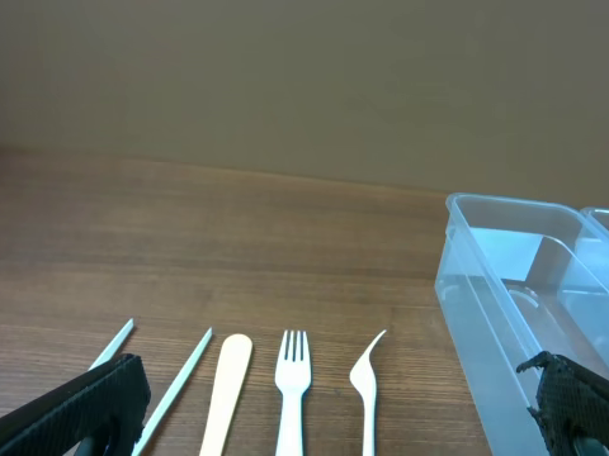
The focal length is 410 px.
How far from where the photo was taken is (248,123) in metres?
0.59

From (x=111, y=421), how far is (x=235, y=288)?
0.30m

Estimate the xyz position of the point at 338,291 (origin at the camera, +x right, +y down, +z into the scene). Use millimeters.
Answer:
(33, 62, 397)

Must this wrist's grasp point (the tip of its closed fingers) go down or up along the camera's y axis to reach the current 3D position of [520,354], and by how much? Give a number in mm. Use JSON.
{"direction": "down", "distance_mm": 36}

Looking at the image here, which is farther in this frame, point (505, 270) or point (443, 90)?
point (443, 90)

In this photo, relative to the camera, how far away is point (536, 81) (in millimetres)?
531

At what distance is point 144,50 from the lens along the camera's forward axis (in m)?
0.55

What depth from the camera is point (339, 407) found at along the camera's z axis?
28.5 cm

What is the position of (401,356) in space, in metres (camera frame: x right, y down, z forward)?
(0.080, 0.105, 0.330)

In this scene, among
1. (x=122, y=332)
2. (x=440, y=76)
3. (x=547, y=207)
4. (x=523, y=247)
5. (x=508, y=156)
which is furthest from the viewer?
(x=508, y=156)

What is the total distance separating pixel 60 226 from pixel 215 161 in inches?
9.05

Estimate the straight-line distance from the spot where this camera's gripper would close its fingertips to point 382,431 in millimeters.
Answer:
208

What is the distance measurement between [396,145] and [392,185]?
0.07 metres

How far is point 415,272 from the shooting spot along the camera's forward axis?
43.4 centimetres

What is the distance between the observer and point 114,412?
8.7 cm

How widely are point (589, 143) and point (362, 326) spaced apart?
47.8cm

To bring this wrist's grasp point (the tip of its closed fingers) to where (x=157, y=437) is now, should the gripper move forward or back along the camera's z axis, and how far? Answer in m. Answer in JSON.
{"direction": "forward", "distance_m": 0.165}

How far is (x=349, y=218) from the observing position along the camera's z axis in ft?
1.73

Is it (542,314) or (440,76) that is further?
(440,76)

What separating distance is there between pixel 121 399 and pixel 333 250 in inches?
14.80

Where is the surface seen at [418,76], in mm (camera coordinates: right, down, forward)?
(153, -204, 541)

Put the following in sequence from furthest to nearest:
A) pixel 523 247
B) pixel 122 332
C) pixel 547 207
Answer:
pixel 523 247
pixel 547 207
pixel 122 332

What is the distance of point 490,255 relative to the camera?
402 mm

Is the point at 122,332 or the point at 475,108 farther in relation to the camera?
the point at 475,108

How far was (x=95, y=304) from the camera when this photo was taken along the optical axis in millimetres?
359

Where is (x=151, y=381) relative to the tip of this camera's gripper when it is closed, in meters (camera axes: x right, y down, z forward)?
(-0.114, 0.073, 0.201)

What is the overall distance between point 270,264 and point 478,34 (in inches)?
15.49
